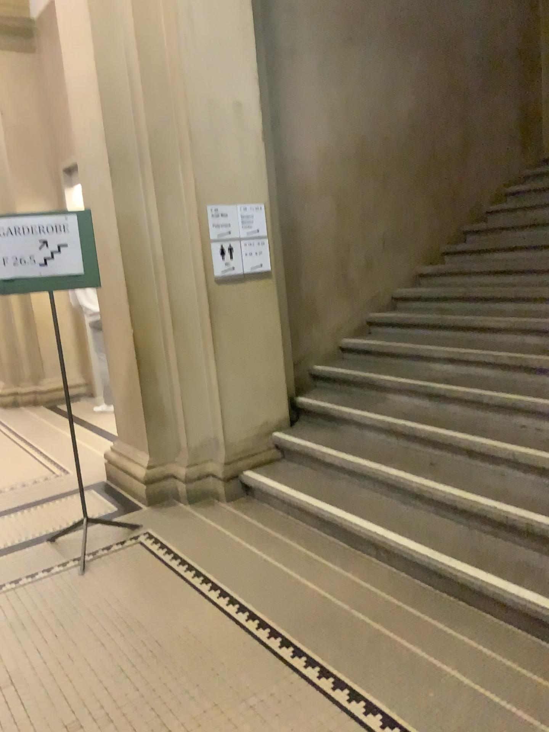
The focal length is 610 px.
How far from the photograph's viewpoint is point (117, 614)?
2682mm

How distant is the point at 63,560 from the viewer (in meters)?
3.22

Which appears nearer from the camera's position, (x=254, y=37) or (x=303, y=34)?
(x=254, y=37)

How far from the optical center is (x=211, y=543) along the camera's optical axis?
3.28m

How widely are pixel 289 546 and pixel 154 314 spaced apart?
1.64 metres

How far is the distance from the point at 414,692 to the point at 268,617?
2.30ft

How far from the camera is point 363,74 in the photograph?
187 inches

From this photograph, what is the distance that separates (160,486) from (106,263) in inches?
57.4

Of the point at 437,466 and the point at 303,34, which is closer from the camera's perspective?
the point at 437,466

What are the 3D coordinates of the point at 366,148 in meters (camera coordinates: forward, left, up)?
(4.84, -0.72, 1.70)

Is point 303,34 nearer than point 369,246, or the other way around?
point 303,34

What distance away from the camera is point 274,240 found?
13.9ft

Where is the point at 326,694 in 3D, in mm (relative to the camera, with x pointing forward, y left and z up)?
(2078, -171, -1125)

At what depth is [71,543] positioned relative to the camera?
11.2ft

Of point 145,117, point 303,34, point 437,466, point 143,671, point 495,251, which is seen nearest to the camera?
point 143,671

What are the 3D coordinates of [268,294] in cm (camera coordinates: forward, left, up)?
(409, 5, 46)

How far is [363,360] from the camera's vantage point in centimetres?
450

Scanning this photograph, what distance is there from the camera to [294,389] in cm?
448

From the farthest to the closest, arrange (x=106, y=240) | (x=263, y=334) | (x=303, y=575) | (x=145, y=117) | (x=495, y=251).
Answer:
(x=495, y=251) → (x=263, y=334) → (x=106, y=240) → (x=145, y=117) → (x=303, y=575)

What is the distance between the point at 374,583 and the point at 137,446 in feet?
6.33

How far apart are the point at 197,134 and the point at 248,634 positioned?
8.89 ft

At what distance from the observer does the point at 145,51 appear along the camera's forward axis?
348 cm

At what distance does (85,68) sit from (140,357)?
172cm
